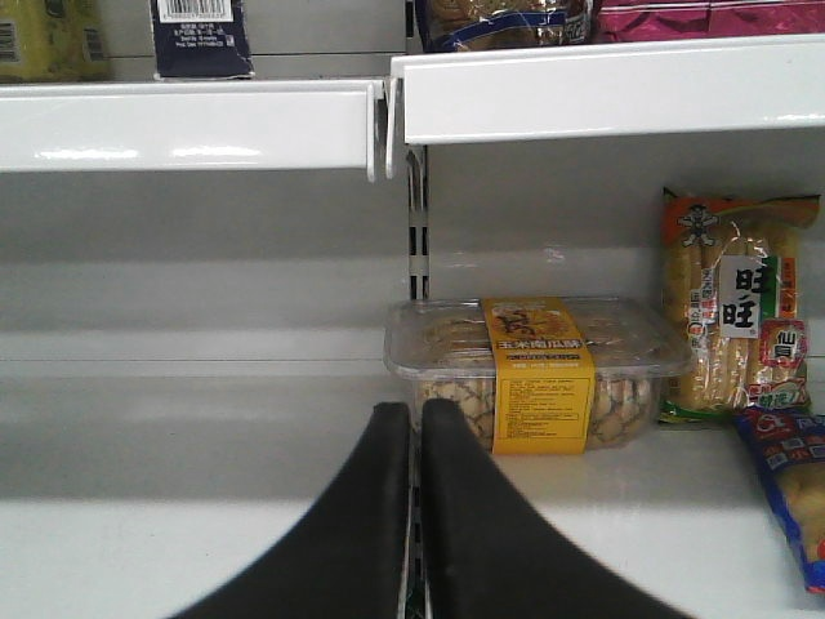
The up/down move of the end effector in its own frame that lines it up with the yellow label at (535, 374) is 160 millimeters down.
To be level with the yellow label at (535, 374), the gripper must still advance 316 millimeters.
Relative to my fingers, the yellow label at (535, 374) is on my right.
